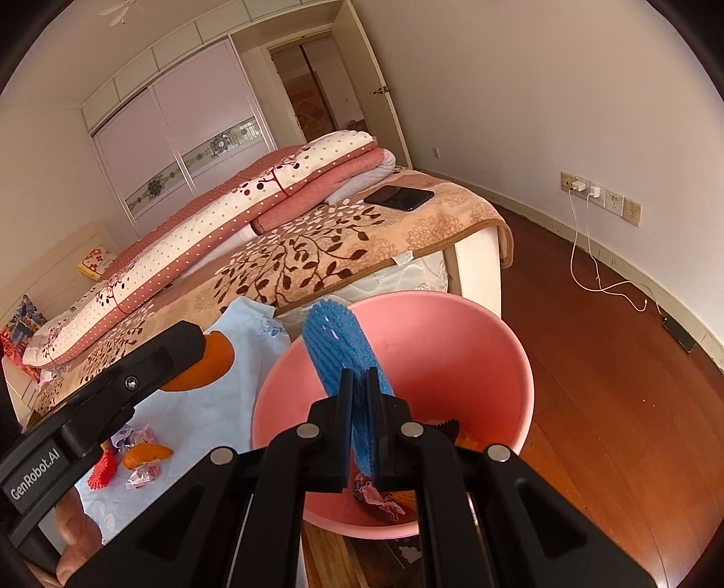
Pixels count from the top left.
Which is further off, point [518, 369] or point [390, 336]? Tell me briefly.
Point [390, 336] is farther.
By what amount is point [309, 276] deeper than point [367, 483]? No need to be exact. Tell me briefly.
My estimate is 7 inches.
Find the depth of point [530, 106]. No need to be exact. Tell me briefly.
32 inches from the camera.
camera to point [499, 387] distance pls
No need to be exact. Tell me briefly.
Approximately 8 inches.
